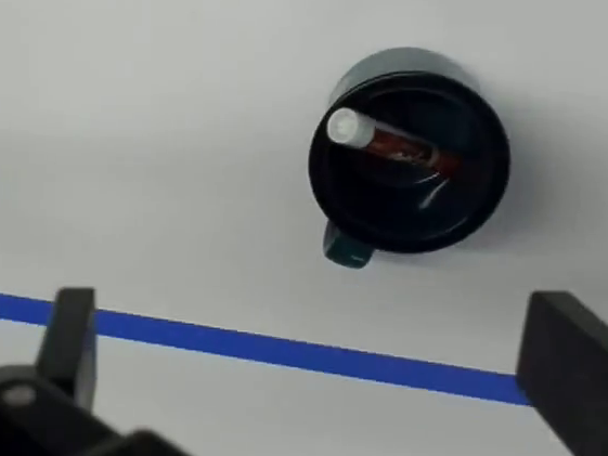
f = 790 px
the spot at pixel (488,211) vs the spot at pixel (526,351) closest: spot at pixel (526,351)
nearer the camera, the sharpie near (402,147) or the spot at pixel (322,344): sharpie near (402,147)
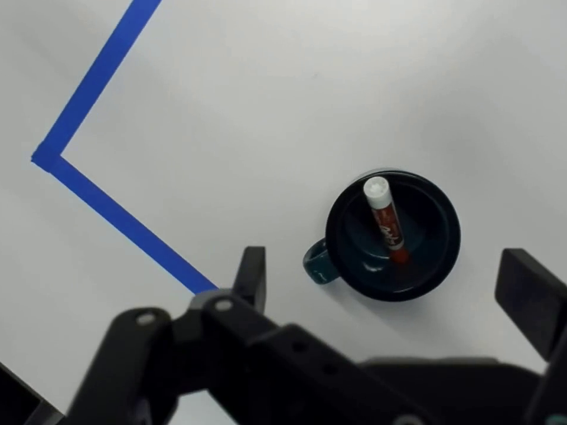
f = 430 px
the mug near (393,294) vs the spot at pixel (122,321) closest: spot at pixel (122,321)
